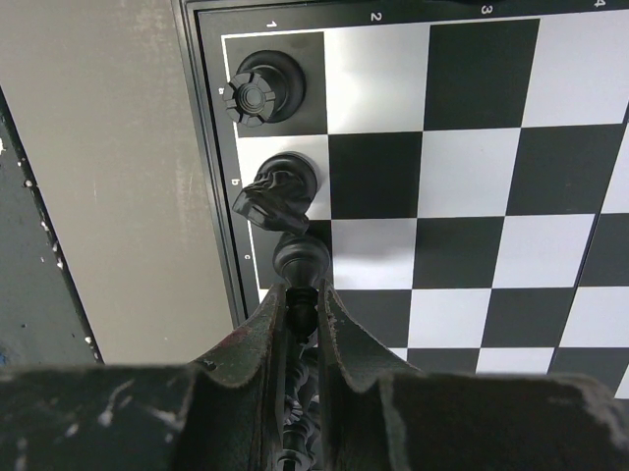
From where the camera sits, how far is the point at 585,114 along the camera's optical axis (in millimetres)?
136

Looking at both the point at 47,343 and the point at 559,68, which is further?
the point at 47,343

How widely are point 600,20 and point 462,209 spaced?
0.075 meters

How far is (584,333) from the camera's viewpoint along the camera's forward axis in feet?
0.591

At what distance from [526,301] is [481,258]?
0.108 ft

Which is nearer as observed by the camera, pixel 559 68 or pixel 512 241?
pixel 559 68

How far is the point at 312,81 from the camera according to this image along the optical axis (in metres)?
0.137

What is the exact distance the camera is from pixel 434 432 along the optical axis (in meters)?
0.031

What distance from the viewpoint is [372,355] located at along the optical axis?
0.080m

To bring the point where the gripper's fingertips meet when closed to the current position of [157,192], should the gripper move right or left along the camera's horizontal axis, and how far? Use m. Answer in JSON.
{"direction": "left", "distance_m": 0.071}

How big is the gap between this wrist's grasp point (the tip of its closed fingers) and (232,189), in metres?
0.051

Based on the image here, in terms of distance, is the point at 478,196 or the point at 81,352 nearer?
the point at 478,196

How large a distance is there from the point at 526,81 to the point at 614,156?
0.152ft

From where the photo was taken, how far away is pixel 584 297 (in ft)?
0.561

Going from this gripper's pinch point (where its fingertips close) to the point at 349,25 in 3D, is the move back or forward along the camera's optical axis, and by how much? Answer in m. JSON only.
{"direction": "back", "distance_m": 0.021}

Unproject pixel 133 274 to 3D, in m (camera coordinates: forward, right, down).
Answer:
(0.207, -0.098, 0.019)

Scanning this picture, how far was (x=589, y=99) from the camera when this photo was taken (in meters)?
0.134

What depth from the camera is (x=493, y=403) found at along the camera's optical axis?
32 millimetres

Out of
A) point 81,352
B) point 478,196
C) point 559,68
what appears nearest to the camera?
point 559,68

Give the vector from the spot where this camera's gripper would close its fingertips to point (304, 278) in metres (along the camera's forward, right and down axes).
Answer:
(0.006, 0.000, -0.004)

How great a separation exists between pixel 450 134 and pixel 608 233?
0.263 ft

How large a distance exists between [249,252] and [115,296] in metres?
0.097

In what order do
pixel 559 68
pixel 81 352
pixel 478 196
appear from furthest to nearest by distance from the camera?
pixel 81 352 > pixel 478 196 > pixel 559 68

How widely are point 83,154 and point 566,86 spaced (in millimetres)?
201

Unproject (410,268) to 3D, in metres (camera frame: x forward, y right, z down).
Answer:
(0.170, 0.042, 0.013)

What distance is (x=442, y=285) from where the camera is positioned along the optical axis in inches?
6.79

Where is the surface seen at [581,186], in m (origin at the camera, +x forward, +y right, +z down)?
(0.148, 0.104, -0.020)
